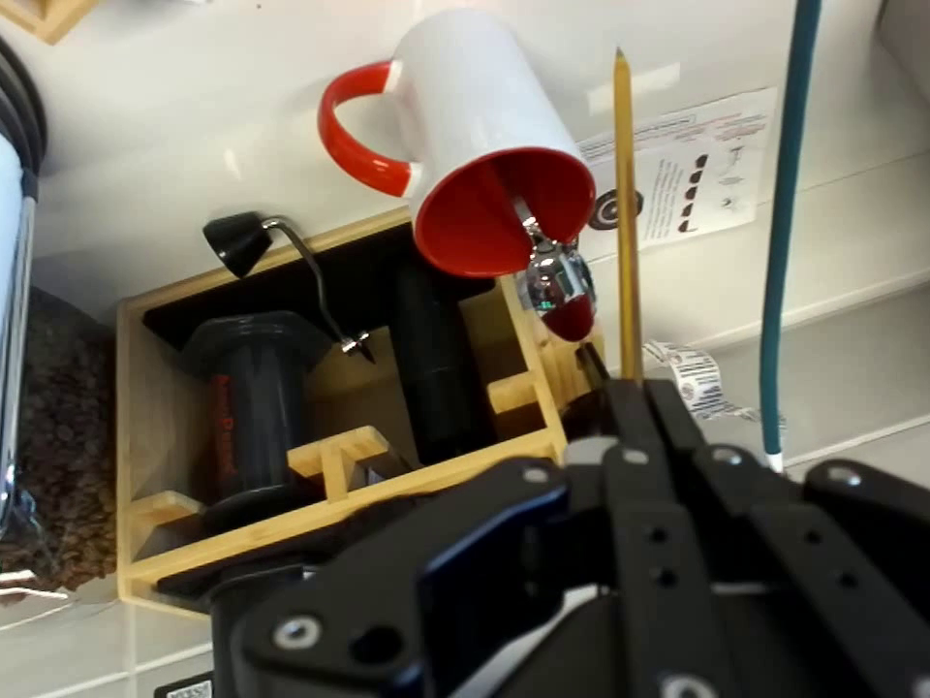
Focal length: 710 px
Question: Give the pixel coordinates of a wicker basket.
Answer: I don't see any wicker basket in this image.

